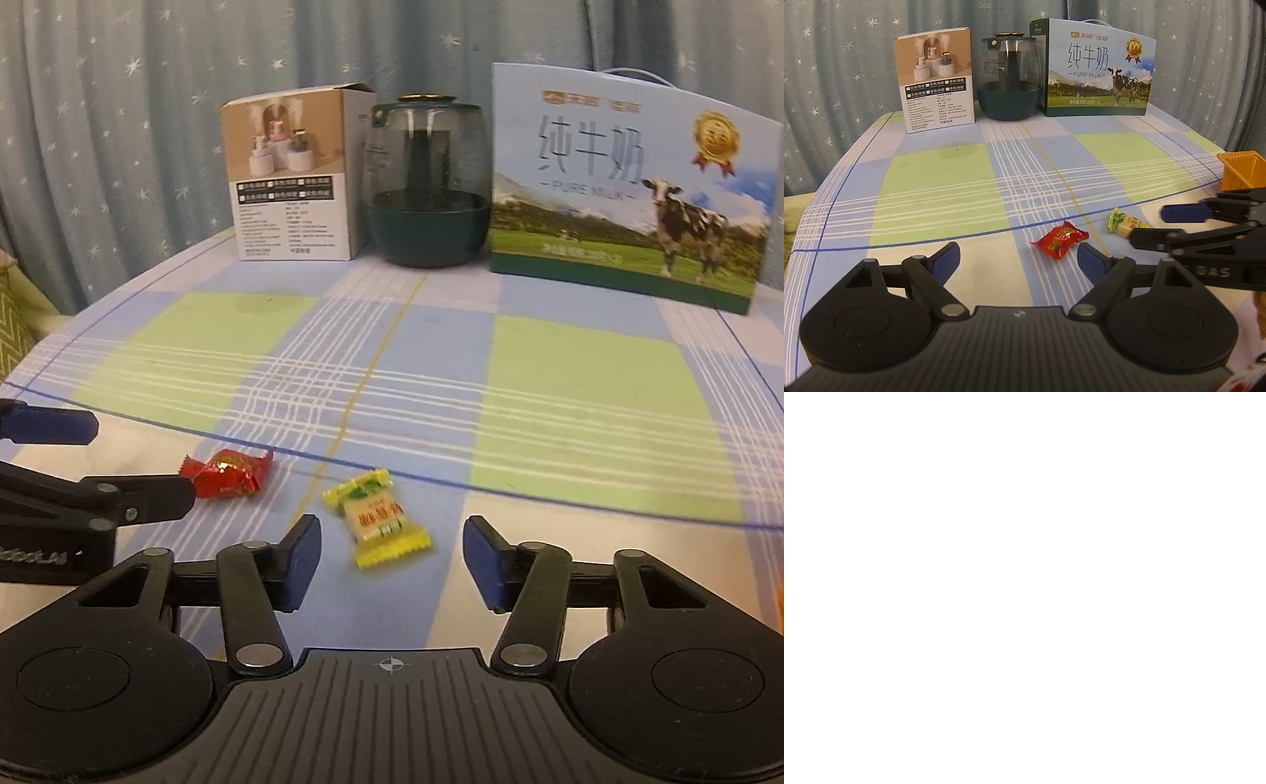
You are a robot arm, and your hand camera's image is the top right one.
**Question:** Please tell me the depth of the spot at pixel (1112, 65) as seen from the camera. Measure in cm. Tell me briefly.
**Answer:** About 39.0 cm.

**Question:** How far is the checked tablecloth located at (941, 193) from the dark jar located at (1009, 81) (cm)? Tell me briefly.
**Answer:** My estimate is 24.6 cm.

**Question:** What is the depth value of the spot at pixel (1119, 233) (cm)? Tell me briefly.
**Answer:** Estimated at 20.3 cm.

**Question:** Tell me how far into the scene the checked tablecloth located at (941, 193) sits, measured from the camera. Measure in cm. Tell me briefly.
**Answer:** Maybe 25.0 cm.

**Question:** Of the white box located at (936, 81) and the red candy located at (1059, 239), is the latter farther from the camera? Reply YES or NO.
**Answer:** NO

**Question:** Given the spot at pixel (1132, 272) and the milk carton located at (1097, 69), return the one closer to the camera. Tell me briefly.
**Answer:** The spot at pixel (1132, 272) is closer to the camera.

